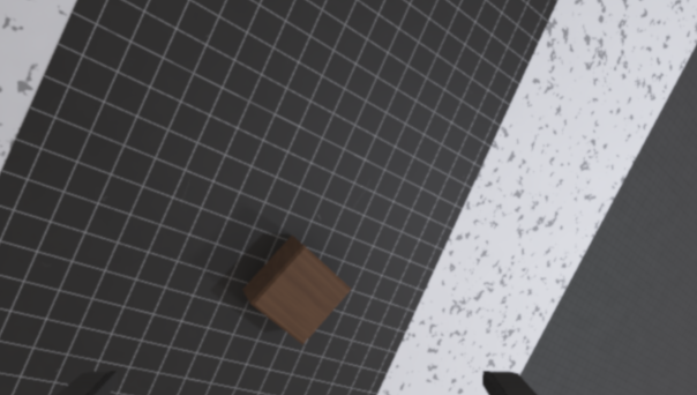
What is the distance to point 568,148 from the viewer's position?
0.334 metres

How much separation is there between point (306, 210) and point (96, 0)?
0.142m

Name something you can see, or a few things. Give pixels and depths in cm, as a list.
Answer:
- block (295, 290): 23.8 cm

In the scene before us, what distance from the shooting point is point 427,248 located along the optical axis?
0.974 ft

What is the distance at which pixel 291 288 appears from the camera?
0.236m

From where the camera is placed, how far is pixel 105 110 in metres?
0.201

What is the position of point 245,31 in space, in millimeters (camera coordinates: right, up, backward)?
(-52, 82, -220)

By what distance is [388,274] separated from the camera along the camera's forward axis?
28.7 cm

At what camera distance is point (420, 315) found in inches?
12.05

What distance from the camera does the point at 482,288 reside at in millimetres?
326

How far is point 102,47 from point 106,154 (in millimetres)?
48

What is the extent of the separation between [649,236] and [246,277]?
1.984m

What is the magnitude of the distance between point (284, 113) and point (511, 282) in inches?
8.32

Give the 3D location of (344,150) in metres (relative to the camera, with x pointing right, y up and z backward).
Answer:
(-0.003, 0.027, -0.257)

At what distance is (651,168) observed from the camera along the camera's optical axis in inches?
68.15
